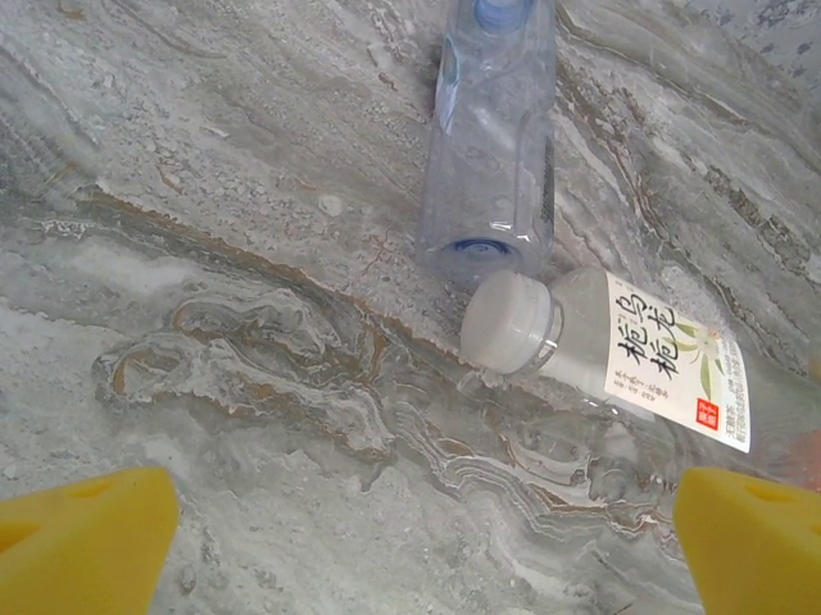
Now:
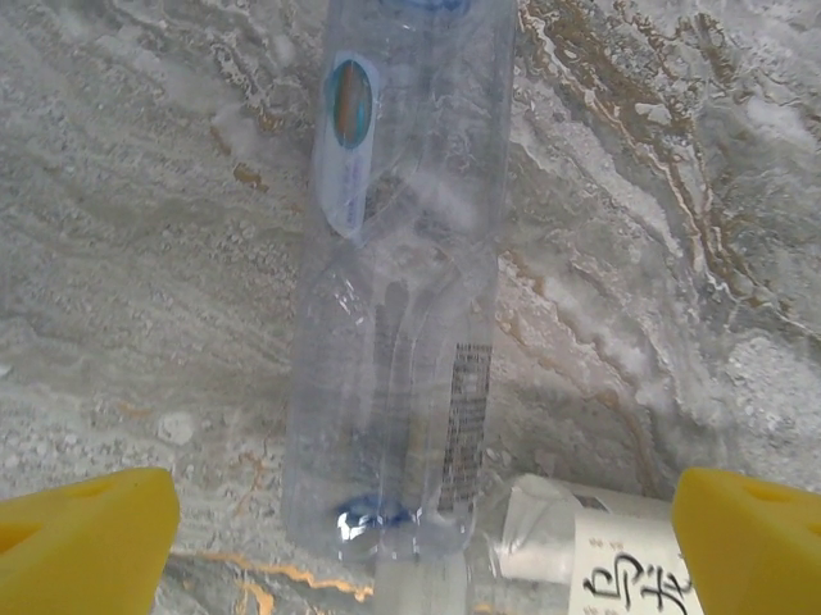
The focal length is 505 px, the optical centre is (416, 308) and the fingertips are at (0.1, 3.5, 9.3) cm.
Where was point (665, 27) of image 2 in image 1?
[606, 87]
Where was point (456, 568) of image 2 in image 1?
[541, 286]
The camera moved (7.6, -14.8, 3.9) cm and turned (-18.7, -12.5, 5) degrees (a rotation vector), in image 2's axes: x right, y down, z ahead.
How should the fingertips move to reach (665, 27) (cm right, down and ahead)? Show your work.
In image 1: (606, 87)
Lens distortion: small
With the camera's turn undone = (606, 87) rotated by (18.7, 12.5, -5) degrees = (783, -236)
Shift in y = -236 - 27 = -263 px
Pixels from centre = -236 - 308 = -544 px
Depth = (focal length · move down - pixels from centre · move ahead) / shift = (505 · (-14.8) - (-544) · 3.9) / (-263) = (-7474 - (-2121.6)) / (-263) = -5352.4 / (-263) = 20.4 cm
Right of the camera ≈ 10.1 cm
Down from the camera ≈ -11.6 cm
From the fingertips = (right, down, depth) - fingertips = (10.1, -11.6, 20.4) - (0.1, 3.5, 9.3) = (10.0, -15.1, 11.1) cm
Between the fingers? no
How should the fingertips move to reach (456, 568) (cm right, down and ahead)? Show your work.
In image 1: (541, 286)
Lens distortion: small
With the camera's turn undone = (541, 286) rotated by (18.7, 12.5, -5) degrees = (672, 83)
Shift in y = 83 - 568 = -485 px
Pixels from centre = 83 - 308 = -225 px
Depth = (focal length · move down - pixels from centre · move ahead) / shift = (505 · (-14.8) - (-225) · 3.9) / (-485) = (-7474 - (-877.5)) / (-485) = -6596.5 / (-485) = 13.6 cm
Right of the camera = (x - centre x) · depth / focal length = (456 - 416) · 13.6 / 505 = 1.1 cm
Down from the camera = (y - centre y) · depth / focal length = (568 - 308) · 13.6 / 505 = 7.0 cm
From the fingertips = (right, down, depth) - fingertips = (1.1, 7.0, 13.6) - (0.1, 3.5, 9.3) = (1.0, 3.5, 4.3) cm
Between the fingers? no
